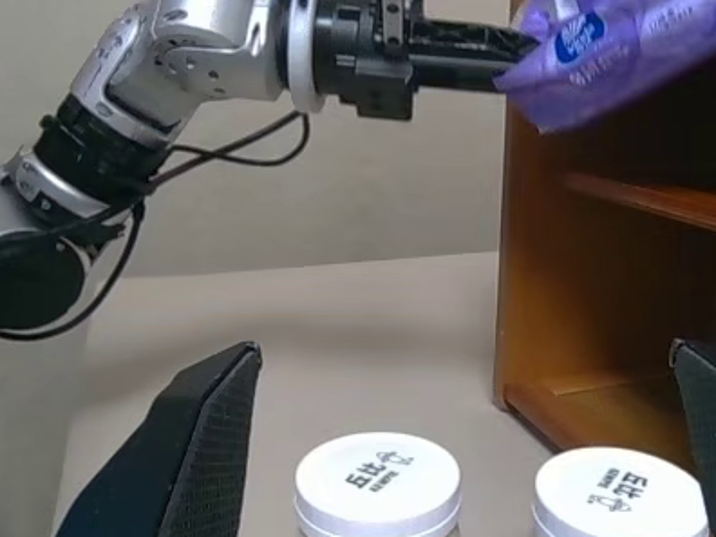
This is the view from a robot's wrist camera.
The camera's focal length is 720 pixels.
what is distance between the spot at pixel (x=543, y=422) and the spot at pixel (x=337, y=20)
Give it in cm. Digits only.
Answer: 24.7
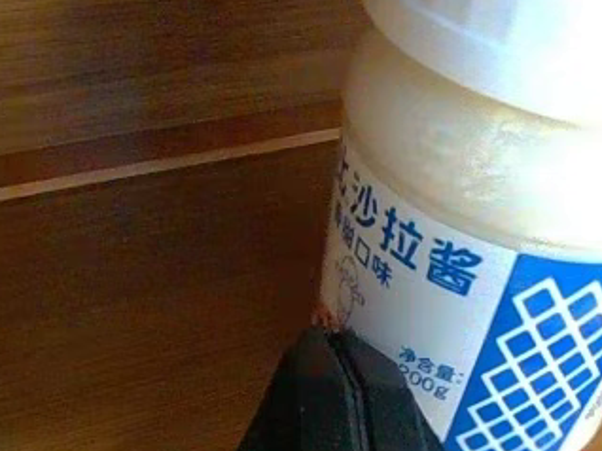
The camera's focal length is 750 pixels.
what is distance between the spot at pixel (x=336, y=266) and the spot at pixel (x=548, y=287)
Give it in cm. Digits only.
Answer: 3.1
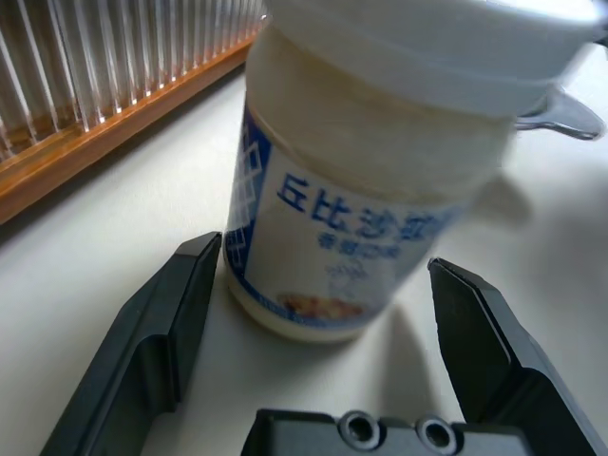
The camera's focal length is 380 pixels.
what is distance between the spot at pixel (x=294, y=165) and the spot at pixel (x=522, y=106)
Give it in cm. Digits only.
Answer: 4.0
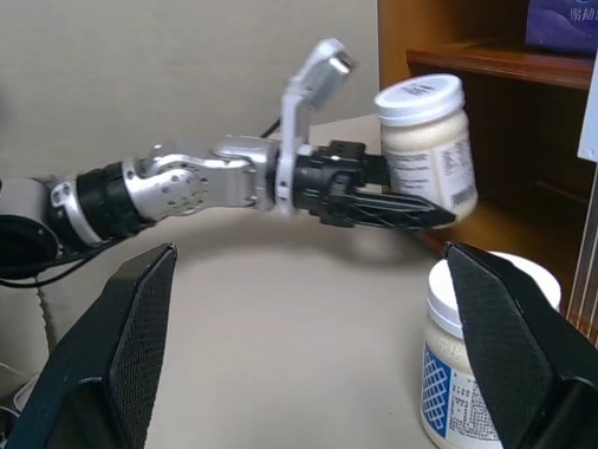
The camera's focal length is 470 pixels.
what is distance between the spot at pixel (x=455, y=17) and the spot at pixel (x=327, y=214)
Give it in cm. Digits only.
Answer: 19.9
